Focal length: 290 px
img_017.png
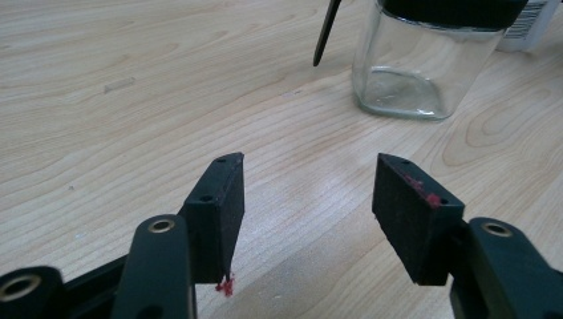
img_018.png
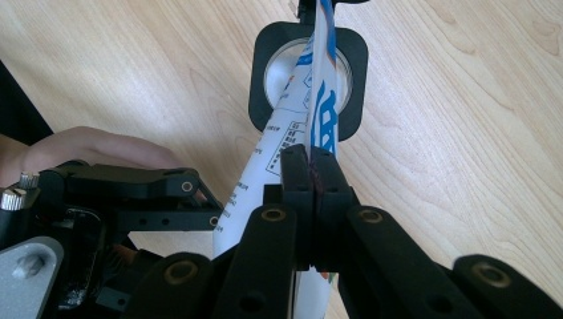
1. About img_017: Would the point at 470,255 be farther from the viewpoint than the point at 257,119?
No
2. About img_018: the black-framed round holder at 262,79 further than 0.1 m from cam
Yes
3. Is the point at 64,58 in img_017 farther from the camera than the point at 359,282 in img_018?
Yes
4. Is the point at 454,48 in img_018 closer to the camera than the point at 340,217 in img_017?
No
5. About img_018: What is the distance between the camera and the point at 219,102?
0.266 m
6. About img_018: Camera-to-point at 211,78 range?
0.265 m
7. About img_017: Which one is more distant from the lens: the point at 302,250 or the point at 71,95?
The point at 71,95
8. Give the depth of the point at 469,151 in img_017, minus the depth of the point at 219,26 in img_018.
-0.075 m
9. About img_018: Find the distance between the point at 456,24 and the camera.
0.262 m
